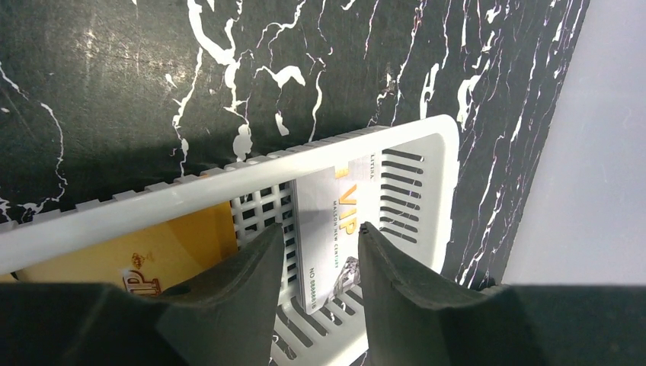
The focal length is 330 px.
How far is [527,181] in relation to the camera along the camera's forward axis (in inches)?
16.00

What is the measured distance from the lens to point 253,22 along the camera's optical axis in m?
0.122

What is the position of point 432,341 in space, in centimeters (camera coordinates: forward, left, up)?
(5.2, -1.7, -2.4)

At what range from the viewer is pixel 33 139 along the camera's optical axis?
90mm

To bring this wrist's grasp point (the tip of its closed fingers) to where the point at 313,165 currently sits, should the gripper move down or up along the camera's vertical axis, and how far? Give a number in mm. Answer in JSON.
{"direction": "up", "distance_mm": 26}

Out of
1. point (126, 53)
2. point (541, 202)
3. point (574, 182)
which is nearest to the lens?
point (126, 53)

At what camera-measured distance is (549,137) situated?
479mm

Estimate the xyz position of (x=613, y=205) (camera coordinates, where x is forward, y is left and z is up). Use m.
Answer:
(0.429, -0.381, -0.025)

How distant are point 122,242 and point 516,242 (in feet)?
1.832

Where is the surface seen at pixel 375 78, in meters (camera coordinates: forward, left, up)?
(0.175, -0.028, 0.057)

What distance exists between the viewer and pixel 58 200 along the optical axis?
0.097 m

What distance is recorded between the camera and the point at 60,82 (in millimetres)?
91

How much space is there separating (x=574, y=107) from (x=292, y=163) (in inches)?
20.07

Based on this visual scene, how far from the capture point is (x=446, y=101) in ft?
0.749

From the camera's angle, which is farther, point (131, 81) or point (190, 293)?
point (131, 81)

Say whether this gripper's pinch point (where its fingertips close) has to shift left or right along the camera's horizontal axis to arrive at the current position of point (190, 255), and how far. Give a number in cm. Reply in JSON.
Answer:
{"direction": "left", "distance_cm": 4.6}

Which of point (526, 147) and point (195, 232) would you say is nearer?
point (195, 232)

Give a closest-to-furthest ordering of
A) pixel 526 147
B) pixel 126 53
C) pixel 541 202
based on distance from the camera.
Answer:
pixel 126 53, pixel 526 147, pixel 541 202

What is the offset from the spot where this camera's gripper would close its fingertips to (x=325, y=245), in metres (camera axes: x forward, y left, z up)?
(0.021, -0.003, -0.011)

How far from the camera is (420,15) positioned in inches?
7.31

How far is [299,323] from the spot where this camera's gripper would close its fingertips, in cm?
5.1

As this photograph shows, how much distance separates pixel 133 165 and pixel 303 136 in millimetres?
71

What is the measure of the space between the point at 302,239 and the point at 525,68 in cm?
28.2

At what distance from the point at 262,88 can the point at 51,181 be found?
0.250 feet

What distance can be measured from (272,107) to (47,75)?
0.239 ft

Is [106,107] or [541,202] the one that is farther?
[541,202]

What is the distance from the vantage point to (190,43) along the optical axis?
0.110 m
